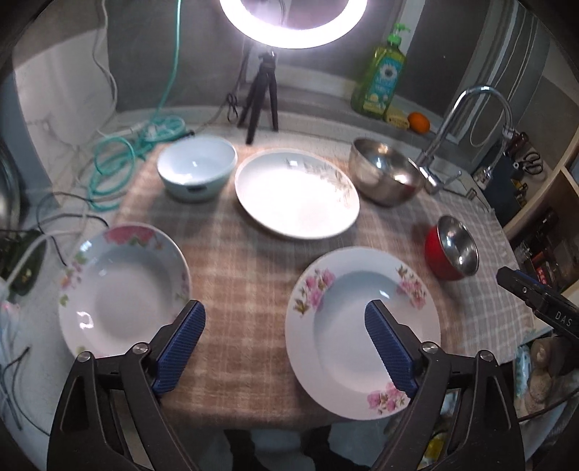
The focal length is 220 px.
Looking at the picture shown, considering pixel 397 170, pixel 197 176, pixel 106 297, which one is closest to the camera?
pixel 106 297

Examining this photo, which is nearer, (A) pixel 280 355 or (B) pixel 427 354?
(B) pixel 427 354

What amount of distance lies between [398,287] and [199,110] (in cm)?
56.1

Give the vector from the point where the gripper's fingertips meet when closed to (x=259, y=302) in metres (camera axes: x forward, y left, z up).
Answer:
(0.110, 0.029, -0.035)

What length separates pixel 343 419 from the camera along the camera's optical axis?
0.18 m

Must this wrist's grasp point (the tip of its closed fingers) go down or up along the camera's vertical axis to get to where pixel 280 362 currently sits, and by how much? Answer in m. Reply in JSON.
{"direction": "down", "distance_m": 0.093}

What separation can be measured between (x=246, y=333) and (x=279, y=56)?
25.41 inches

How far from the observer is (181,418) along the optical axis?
0.16 m

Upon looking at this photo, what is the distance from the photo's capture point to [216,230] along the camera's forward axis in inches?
10.94

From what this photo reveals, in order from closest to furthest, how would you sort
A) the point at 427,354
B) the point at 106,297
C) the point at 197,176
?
1. the point at 427,354
2. the point at 106,297
3. the point at 197,176

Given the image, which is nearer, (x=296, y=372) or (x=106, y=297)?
(x=296, y=372)

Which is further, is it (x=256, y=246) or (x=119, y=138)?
(x=119, y=138)

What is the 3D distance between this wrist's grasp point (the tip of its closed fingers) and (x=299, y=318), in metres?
0.09

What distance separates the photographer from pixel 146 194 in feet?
0.95

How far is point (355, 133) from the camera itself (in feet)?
1.71

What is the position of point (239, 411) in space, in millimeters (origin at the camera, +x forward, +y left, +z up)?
(171, 47, -171)

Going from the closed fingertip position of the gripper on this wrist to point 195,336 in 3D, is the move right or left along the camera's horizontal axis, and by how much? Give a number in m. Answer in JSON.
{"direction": "left", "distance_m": 0.043}

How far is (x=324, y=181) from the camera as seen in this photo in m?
0.36

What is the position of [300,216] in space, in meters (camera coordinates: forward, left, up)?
(0.316, -0.021, 0.033)

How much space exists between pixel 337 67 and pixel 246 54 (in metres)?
0.28

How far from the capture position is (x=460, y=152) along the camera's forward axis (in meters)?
0.58

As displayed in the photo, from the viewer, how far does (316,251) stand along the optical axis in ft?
0.95

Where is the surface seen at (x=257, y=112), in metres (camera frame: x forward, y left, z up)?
(0.405, 0.059, 0.266)

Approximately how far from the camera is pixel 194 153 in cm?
29.8

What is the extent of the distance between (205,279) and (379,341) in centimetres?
20.7

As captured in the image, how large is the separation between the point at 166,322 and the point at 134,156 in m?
0.33

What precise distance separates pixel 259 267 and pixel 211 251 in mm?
63
